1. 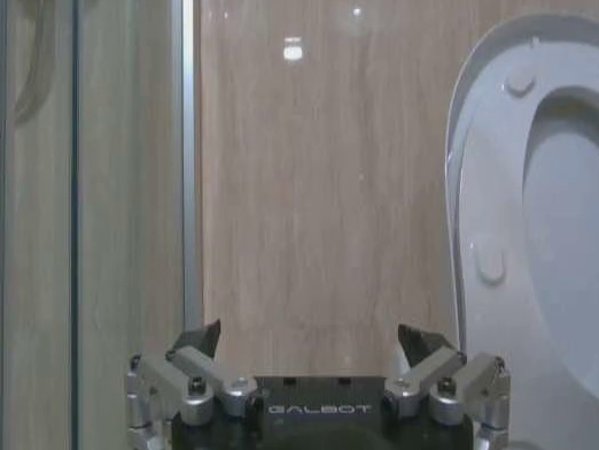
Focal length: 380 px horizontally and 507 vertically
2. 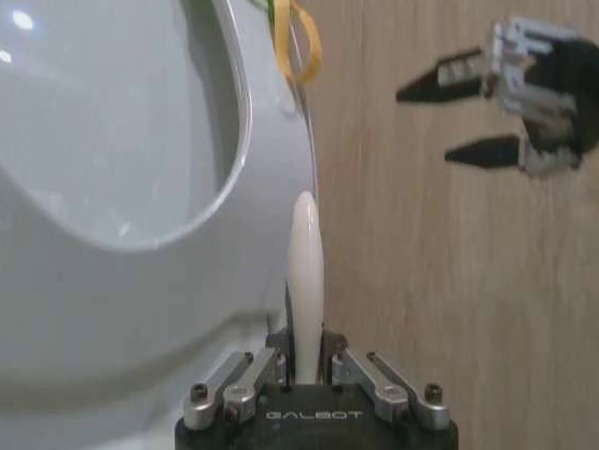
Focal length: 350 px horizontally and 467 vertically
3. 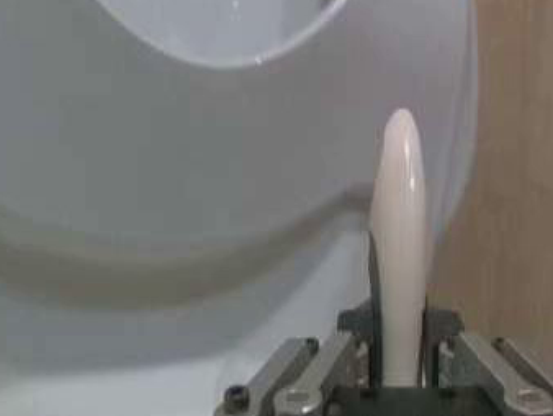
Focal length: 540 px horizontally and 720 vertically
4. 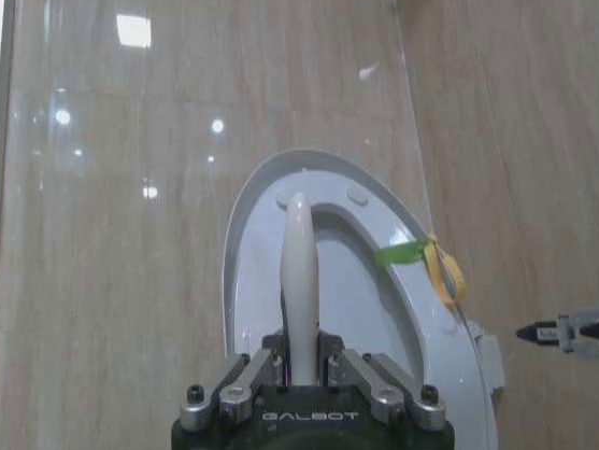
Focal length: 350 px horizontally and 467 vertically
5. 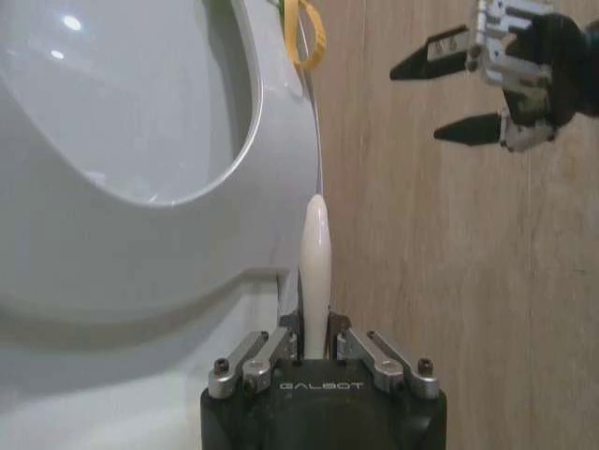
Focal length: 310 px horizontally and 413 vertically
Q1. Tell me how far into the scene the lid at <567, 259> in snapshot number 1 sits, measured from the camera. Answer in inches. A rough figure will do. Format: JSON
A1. {"result_in": 20}

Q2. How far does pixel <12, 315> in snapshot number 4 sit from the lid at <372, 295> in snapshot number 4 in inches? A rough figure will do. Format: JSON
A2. {"result_in": 27}

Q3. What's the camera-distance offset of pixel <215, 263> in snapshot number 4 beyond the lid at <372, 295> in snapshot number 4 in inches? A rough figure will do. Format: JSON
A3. {"result_in": 8}

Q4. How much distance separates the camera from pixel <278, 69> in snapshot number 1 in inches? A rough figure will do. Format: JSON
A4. {"result_in": 31}

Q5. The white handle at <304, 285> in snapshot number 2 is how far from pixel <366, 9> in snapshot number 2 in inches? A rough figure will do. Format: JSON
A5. {"result_in": 25}

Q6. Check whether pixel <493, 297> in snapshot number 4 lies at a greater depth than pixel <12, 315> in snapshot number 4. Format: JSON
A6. {"result": true}

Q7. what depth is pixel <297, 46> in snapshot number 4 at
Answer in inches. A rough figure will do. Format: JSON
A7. {"result_in": 41}

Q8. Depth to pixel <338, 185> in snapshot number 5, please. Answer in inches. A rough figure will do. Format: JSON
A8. {"result_in": 27}

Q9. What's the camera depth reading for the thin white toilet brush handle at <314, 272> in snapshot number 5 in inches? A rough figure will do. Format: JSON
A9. {"result_in": 7}

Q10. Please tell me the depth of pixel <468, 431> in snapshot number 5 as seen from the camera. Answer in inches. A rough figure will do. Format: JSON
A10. {"result_in": 19}

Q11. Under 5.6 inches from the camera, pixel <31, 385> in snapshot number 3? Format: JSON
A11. {"result": false}

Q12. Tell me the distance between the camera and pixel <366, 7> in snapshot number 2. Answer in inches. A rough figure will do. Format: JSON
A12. {"result_in": 27}

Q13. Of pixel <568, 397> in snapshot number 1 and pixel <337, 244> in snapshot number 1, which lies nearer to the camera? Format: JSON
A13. {"result": "pixel <568, 397> in snapshot number 1"}

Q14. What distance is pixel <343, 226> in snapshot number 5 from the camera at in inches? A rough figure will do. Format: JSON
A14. {"result_in": 26}

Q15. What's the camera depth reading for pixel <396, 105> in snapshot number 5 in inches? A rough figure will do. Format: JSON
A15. {"result_in": 24}

